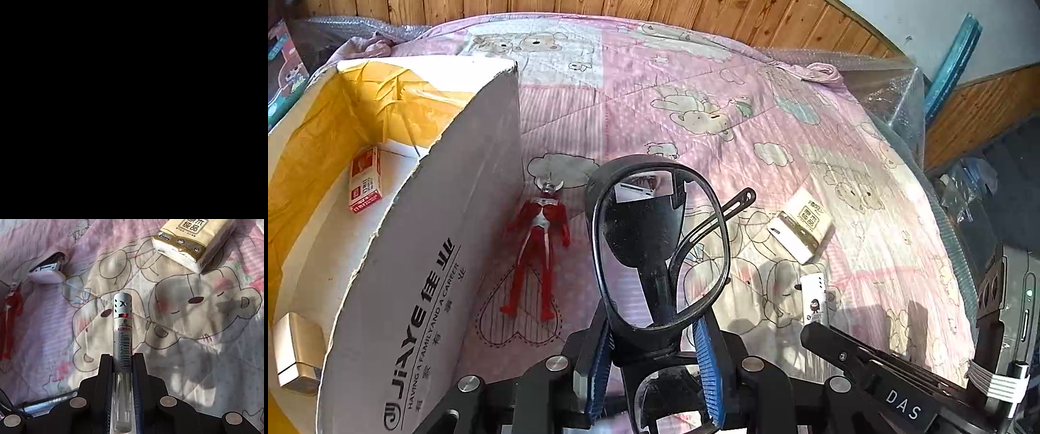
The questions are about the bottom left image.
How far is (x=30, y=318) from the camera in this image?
25.0cm

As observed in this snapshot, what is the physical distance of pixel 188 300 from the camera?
18.5cm

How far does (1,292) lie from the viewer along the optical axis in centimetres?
27.8

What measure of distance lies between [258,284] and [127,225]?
168 millimetres

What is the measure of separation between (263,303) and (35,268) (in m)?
0.27

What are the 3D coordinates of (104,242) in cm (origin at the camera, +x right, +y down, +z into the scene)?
(-3.3, -10.2, 24.7)

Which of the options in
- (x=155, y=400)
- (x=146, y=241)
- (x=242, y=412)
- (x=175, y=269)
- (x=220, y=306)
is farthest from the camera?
(x=146, y=241)

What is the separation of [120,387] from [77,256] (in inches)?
7.75

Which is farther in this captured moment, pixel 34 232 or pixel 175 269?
pixel 34 232

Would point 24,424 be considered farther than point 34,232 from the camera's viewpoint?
No

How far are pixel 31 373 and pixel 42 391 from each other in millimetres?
29

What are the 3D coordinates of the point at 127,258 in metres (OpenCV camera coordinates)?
(-0.005, -0.074, 0.226)

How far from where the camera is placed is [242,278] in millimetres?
172

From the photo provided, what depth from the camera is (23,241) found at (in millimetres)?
329

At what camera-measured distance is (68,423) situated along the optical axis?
0.07m

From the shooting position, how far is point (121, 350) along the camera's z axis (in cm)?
12.0

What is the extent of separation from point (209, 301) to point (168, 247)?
0.201 feet

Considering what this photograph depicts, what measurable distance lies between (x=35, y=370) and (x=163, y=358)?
0.14m

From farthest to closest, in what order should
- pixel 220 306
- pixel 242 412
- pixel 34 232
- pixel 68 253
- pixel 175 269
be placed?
pixel 34 232 > pixel 68 253 > pixel 175 269 > pixel 220 306 > pixel 242 412

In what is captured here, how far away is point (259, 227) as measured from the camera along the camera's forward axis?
0.587 ft

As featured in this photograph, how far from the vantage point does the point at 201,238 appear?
0.17 metres

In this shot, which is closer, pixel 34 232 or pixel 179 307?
pixel 179 307

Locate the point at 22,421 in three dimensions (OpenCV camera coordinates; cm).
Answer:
(-3.9, 3.6, 6.6)
